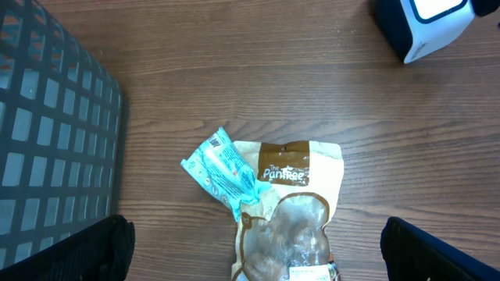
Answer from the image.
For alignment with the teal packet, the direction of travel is left.
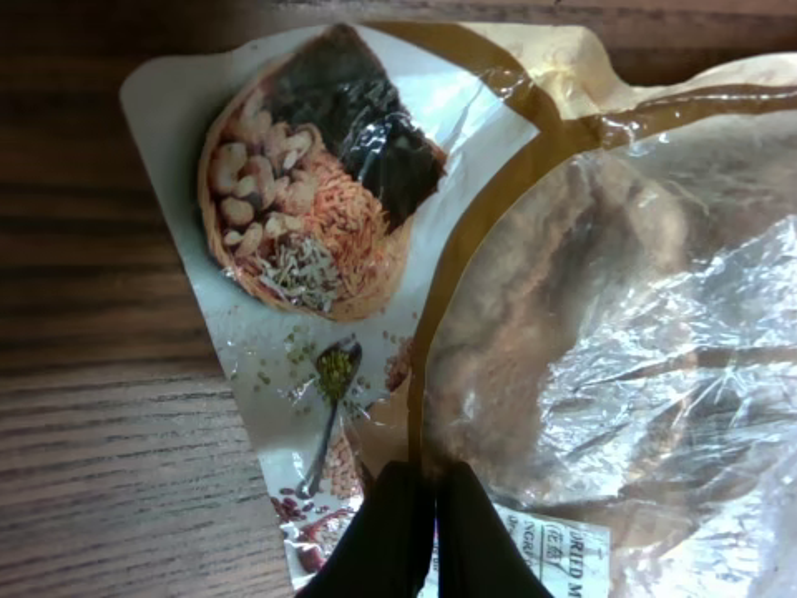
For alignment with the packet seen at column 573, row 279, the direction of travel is right.
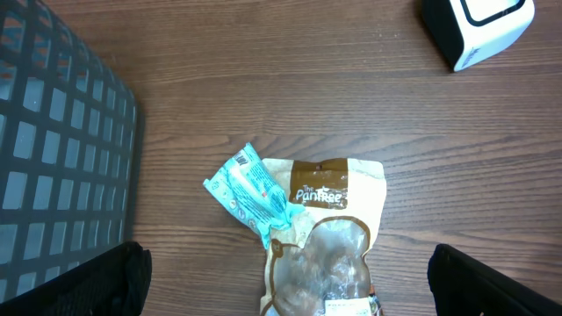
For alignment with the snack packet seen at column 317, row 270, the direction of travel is right.
